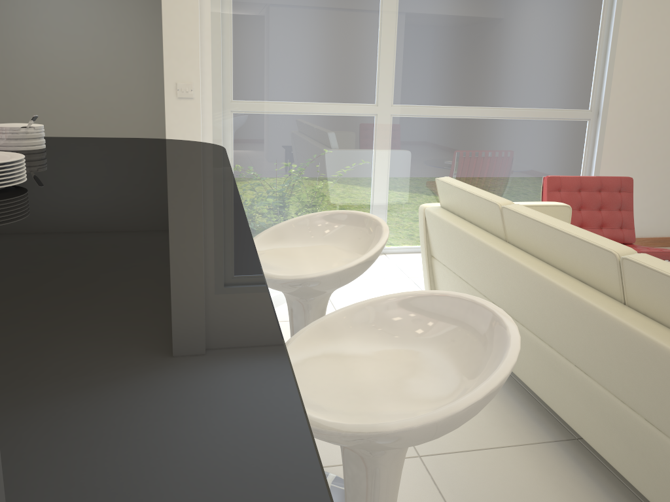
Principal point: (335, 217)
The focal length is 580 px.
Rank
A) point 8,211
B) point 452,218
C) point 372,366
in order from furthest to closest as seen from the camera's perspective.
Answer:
point 452,218, point 372,366, point 8,211

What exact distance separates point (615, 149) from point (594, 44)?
0.95 meters

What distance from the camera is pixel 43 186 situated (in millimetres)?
1073

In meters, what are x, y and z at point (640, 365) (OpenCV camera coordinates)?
(0.91, 0.44, 1.73)

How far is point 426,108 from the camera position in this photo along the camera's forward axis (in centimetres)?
482

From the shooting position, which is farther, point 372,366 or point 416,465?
point 416,465

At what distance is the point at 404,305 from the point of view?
1229mm

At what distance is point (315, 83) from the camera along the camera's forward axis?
15.1ft

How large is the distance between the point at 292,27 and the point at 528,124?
2.20 metres

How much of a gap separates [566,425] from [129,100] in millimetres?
7252

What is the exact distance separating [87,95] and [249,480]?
8.57 meters

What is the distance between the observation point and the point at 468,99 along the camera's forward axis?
16.1ft

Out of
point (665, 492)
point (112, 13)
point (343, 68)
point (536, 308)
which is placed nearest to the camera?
point (665, 492)

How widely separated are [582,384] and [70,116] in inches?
303

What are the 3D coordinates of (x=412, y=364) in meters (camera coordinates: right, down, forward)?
(0.15, 0.28, 1.11)

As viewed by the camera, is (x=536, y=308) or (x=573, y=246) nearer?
(x=573, y=246)

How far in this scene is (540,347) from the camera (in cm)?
233

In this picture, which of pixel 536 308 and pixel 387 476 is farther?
pixel 536 308

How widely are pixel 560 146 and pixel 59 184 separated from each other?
4.84m

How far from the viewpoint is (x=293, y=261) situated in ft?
5.75

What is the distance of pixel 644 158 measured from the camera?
17.4 feet

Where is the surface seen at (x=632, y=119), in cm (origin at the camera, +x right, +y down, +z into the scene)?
(267, -88, 520)

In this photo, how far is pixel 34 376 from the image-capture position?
0.39m
